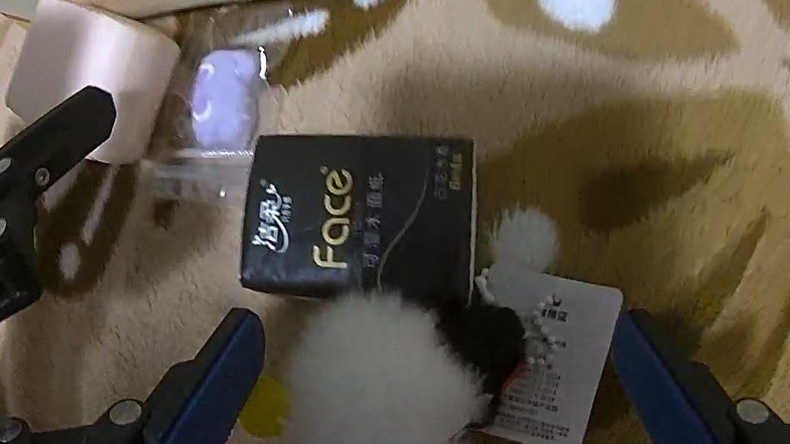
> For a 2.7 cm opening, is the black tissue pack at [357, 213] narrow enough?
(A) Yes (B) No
B
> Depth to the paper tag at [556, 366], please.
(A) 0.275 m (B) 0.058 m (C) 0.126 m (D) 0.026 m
C
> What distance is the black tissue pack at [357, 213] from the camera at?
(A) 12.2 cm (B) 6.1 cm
A
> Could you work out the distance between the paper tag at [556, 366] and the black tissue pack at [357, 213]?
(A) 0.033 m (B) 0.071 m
B
